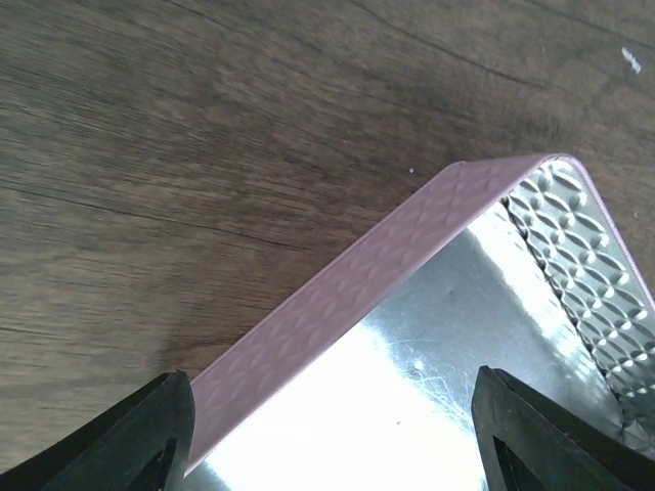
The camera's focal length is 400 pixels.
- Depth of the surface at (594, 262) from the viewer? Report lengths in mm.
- 142 mm
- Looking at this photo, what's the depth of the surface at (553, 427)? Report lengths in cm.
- 6.3 cm
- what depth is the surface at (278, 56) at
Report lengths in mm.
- 140 mm
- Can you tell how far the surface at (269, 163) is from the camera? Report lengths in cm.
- 14.3 cm
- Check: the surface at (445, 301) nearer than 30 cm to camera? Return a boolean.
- True
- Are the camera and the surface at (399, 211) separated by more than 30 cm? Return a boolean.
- False
